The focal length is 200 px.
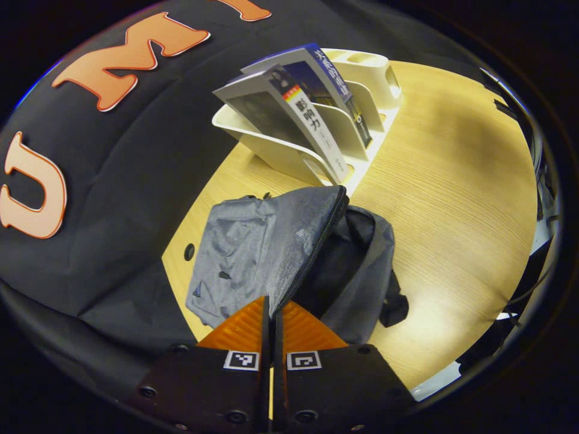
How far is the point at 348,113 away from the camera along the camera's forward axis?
0.27 meters

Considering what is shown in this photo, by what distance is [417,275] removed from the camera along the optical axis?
228 mm

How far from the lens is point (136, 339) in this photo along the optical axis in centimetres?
44.6

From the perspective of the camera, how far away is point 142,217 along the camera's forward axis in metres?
0.46

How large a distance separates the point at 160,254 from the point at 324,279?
615mm

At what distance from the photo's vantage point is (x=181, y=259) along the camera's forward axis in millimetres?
524

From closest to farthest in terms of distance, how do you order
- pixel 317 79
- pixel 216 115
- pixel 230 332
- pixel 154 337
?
pixel 230 332
pixel 317 79
pixel 216 115
pixel 154 337

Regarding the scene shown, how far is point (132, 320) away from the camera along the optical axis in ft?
1.56

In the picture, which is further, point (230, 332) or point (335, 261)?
point (335, 261)

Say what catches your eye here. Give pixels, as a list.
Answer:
- grey schoolbag (269, 253)

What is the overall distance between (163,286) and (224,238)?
52.9 cm

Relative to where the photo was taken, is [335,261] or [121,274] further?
[121,274]

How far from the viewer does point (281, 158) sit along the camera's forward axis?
327mm

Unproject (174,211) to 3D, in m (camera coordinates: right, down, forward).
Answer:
(-0.377, -0.023, 0.551)

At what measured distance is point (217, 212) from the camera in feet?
1.49

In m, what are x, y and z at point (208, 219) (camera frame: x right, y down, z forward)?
(-0.206, 0.006, 0.463)

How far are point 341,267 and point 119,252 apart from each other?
0.65 metres

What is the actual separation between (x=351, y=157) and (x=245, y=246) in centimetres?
29.1
